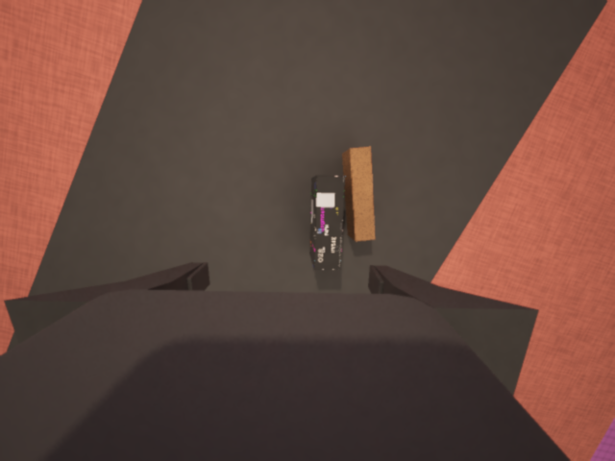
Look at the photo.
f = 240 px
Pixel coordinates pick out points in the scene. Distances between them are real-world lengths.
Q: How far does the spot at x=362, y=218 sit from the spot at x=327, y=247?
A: approximately 4.9 cm
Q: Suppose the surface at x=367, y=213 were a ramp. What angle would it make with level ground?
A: approximately 0°
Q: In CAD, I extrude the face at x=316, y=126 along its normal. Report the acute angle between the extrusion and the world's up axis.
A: approximately 0°
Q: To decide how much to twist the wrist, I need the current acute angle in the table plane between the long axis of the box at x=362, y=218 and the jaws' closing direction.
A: approximately 84°
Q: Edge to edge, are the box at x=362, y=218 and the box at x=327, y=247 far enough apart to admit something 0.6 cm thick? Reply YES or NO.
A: YES
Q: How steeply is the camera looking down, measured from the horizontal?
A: approximately 79°
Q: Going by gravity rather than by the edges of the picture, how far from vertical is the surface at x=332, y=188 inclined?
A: approximately 90°
